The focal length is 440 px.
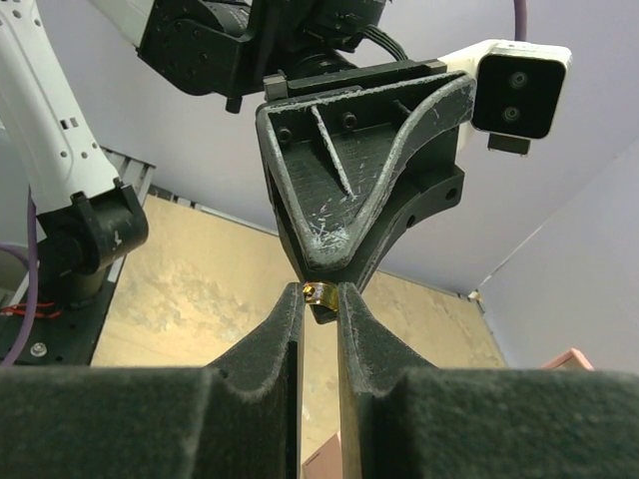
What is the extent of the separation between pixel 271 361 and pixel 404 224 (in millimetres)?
142

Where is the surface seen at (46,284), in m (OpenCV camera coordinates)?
(-0.276, 0.046, 0.439)

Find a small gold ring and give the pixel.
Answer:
(320, 293)

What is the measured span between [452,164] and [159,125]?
569 mm

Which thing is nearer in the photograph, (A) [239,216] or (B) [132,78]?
(B) [132,78]

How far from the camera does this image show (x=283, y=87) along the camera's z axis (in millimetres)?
192

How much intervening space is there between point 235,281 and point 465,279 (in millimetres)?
571

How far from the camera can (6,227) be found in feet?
1.663

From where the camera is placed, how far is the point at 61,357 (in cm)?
42.7

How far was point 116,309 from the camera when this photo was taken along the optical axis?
50.6 centimetres

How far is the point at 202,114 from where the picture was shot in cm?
67.4

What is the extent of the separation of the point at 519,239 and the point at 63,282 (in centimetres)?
83.0

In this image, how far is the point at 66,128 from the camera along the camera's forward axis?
0.383 m

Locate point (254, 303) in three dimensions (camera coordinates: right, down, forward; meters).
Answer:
(-0.093, 0.092, 0.622)

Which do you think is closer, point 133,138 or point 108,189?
point 108,189

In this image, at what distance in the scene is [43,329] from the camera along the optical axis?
435 mm

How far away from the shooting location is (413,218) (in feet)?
0.716

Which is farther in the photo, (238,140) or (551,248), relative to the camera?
(551,248)
